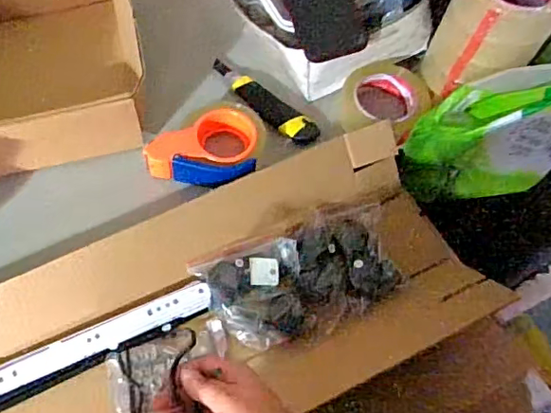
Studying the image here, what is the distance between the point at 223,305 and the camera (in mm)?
624

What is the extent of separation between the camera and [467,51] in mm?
660

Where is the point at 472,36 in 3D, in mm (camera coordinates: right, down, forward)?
(226, -201, 644)

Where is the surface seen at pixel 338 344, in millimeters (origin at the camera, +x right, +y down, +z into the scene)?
(65, 153, 639)

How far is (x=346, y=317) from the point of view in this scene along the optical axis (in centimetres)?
64.2

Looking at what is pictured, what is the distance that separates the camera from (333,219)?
0.681 m

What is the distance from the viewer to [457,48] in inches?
26.31

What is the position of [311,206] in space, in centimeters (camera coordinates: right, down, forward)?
(4.1, -0.3, 68.5)

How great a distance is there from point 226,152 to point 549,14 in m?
0.396

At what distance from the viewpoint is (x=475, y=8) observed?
2.065 ft

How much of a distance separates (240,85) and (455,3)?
0.290 meters

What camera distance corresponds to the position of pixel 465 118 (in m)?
0.703

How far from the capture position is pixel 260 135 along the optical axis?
26.52 inches

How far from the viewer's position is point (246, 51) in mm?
773

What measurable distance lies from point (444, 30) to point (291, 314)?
1.309ft

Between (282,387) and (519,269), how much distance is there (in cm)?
43.9

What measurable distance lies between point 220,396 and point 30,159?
1.317 ft
